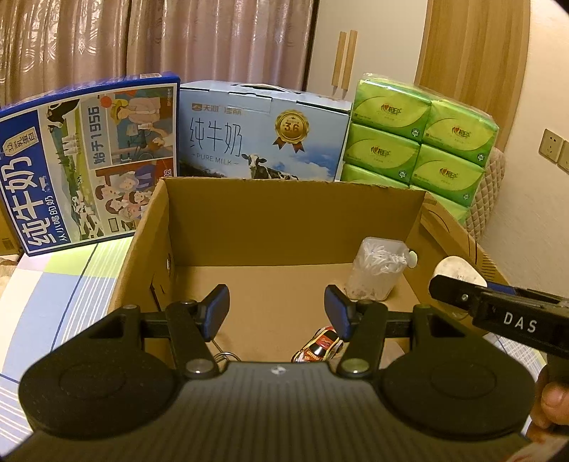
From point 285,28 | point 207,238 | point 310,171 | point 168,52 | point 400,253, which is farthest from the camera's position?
point 285,28

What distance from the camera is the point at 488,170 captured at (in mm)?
589

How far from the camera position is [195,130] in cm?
37.4

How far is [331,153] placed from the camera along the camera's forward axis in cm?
33.8

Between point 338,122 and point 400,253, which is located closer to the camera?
point 400,253

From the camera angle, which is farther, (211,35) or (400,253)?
(211,35)

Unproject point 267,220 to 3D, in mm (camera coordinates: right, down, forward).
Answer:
(-11, -6, 301)

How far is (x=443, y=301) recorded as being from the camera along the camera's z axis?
0.495 ft

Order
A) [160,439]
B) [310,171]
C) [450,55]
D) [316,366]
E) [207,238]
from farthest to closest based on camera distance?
[450,55] → [310,171] → [207,238] → [316,366] → [160,439]

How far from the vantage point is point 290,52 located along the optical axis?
109.4 cm

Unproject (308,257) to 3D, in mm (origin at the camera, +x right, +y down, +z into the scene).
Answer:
(41, 43, 349)

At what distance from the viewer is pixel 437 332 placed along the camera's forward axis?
78 millimetres

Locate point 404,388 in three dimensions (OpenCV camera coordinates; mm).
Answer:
(29, 38, 48)

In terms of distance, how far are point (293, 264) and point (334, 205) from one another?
0.328 feet

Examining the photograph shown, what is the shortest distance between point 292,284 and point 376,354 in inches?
10.49

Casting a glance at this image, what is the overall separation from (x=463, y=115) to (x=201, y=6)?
1.184m

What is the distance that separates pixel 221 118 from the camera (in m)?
0.353

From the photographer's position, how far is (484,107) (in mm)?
533

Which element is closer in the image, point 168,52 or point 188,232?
point 188,232

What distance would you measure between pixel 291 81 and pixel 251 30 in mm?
331

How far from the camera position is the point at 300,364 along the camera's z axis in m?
0.061

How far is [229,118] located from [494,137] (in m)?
0.433

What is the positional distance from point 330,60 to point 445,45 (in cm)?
55.3
